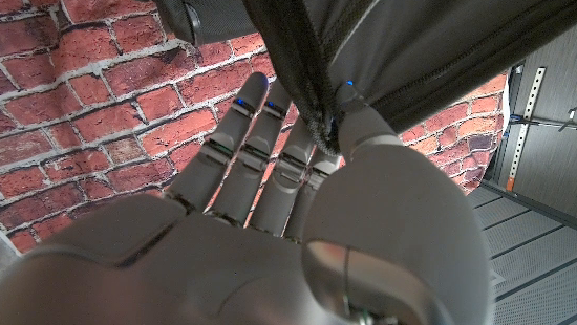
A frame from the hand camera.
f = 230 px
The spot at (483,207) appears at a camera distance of 189 centimetres.
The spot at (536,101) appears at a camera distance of 161 centimetres.
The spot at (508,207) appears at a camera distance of 183 centimetres.
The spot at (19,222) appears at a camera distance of 62 centimetres.
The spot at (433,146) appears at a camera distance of 88 centimetres.
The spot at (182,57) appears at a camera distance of 57 centimetres.
